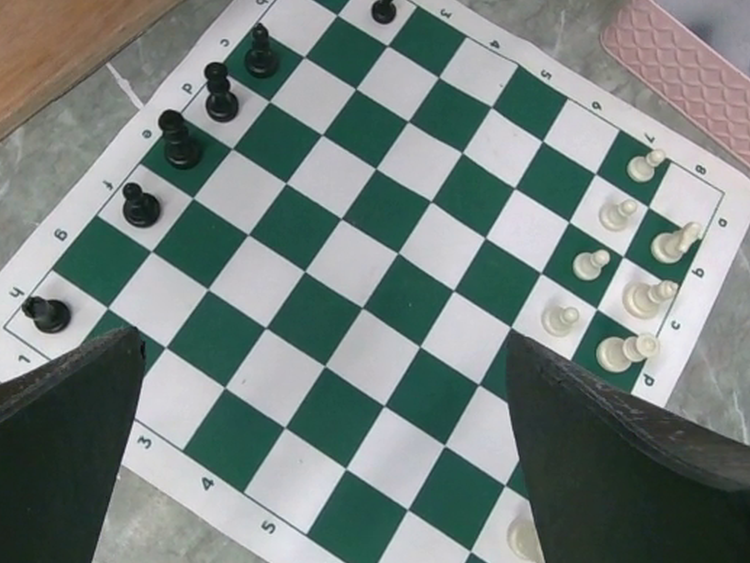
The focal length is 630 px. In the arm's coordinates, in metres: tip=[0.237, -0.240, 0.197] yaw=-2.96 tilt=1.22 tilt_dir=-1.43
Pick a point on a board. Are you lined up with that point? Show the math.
Board: at (373, 229)
Where the gripper would land if lowered vertically: (295, 421)
Gap right in the picture ≈ 0.040 m
Gap up in the picture ≈ 0.105 m
Picture right, in the arm's axes = (cos(yaw), sin(yaw)) = (cos(-2.96), sin(-2.96)) = (-0.984, -0.181)
Picture up, in the arm's axes = (-sin(yaw), cos(yaw)) = (0.181, -0.984)
Move = gap right · picture right + gap up · picture up = 0.040 · (-0.984, -0.181) + 0.105 · (0.181, -0.984) = (-0.020, -0.111) m
Goal = tip + move = (0.237, -0.240) + (-0.020, -0.111) = (0.217, -0.351) m
Distance to move = √((-0.020)² + (-0.111)²) = 0.113 m
Lined up (within 0.02 m)? 0.113 ≥ 0.02, so no
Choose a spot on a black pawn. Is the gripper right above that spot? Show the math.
Black pawn: at (224, 102)
Where the gripper would land if lowered vertically: (295, 421)
Gap right in the picture ≈ -0.048 m
Gap up in the picture ≈ 0.172 m
Picture right, in the arm's axes = (cos(yaw), sin(yaw)) = (cos(-2.96), sin(-2.96)) = (-0.984, -0.181)
Picture up, in the arm's axes = (-sin(yaw), cos(yaw)) = (0.181, -0.984)
Move = gap right · picture right + gap up · picture up = -0.048 · (-0.984, -0.181) + 0.172 · (0.181, -0.984) = (0.078, -0.161) m
Goal = tip + move = (0.237, -0.240) + (0.078, -0.161) = (0.315, -0.401) m
Distance to move = √(0.078² + (-0.161)²) = 0.179 m
Lined up (within 0.02 m)? 0.179 ≥ 0.02, so no
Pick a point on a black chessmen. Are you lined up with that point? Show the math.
Black chessmen: at (184, 153)
Where the gripper would land if lowered vertically: (295, 421)
Gap right in the picture ≈ -0.066 m
Gap up in the picture ≈ 0.140 m
Picture right, in the arm's axes = (cos(yaw), sin(yaw)) = (cos(-2.96), sin(-2.96)) = (-0.984, -0.181)
Picture up, in the arm's axes = (-sin(yaw), cos(yaw)) = (0.181, -0.984)
Move = gap right · picture right + gap up · picture up = -0.066 · (-0.984, -0.181) + 0.140 · (0.181, -0.984) = (0.090, -0.126) m
Goal = tip + move = (0.237, -0.240) + (0.090, -0.126) = (0.327, -0.366) m
Distance to move = √(0.090² + (-0.126)²) = 0.155 m
Lined up (within 0.02 m)? 0.155 ≥ 0.02, so no
